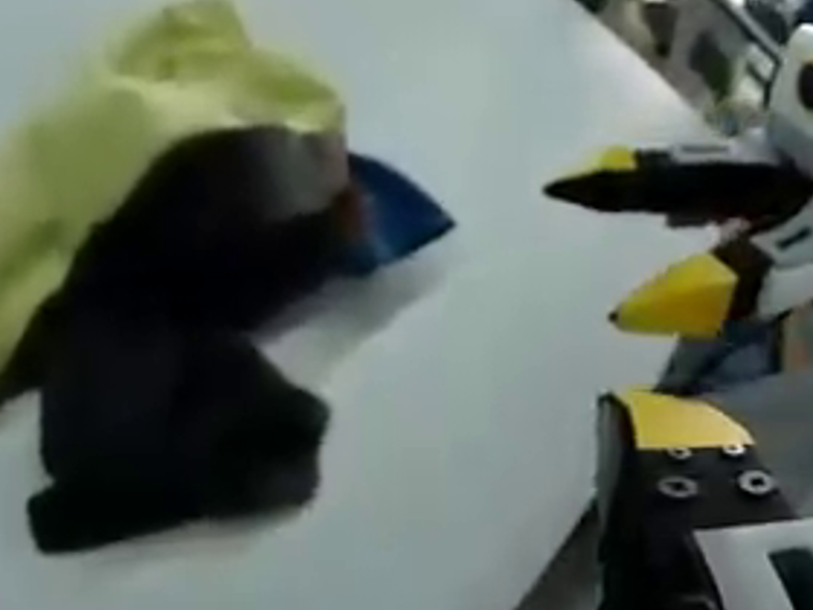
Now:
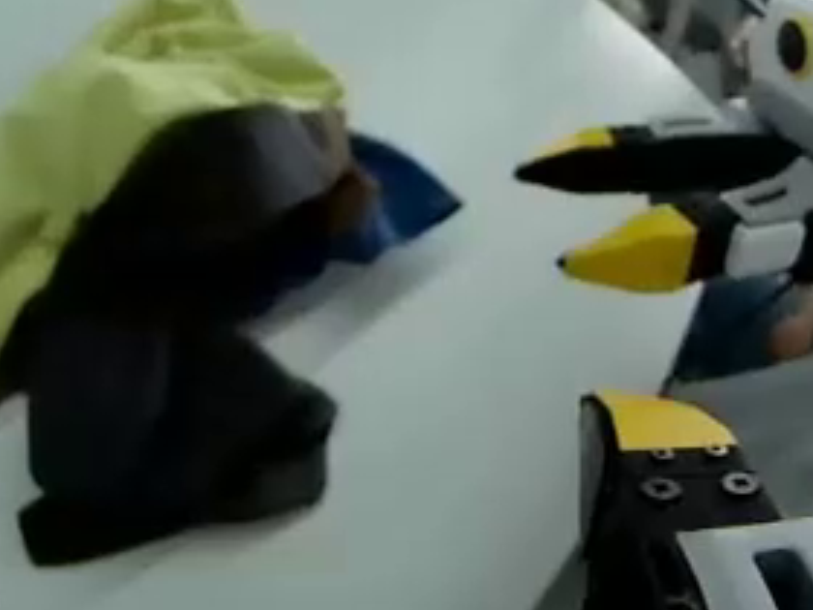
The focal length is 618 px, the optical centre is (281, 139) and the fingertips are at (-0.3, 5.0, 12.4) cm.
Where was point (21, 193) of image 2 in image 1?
[38, 202]
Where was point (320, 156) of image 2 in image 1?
[320, 174]
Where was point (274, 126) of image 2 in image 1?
[278, 145]
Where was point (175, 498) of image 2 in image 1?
[178, 490]
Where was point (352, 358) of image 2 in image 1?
[348, 367]
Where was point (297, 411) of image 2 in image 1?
[293, 414]
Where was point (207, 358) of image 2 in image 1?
[211, 362]
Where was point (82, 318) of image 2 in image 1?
[94, 320]
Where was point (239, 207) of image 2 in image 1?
[242, 221]
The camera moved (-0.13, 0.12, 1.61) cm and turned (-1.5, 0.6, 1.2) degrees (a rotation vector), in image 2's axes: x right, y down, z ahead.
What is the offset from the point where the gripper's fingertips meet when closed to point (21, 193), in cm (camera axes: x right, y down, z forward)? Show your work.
Match in image 1: (38, 202)
Lens distortion: too large to triangulate
Depth: about 22.4 cm
Right of the camera: about -10.1 cm
Down from the camera: about 2.1 cm
From the fingertips = (right, down, depth) - fingertips = (-10.1, 2.1, 22.4) - (-0.3, 5.0, 12.4) = (-9.8, -2.9, 10.0) cm
Between the fingers? no
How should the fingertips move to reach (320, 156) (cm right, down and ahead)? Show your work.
Match in image 1: (320, 174)
Lens distortion: small
With the camera's turn undone = (320, 174) rotated by (1.5, -0.6, -1.2) degrees = (314, 157)
Parallax in x = 314 - 320 = -6 px, too small to triangulate
Depth: about 27.3 cm
Right of the camera = (x - centre x) * depth / focal length = (320 - 281) * 27.3 / 618 = 1.7 cm
Down from the camera = (y - centre y) * depth / focal length = (156 - 139) * 27.3 / 618 = 0.8 cm
From the fingertips = (right, down, depth) - fingertips = (1.7, 0.8, 27.3) - (-0.3, 5.0, 12.4) = (2.0, -4.2, 14.9) cm
Between the fingers? no
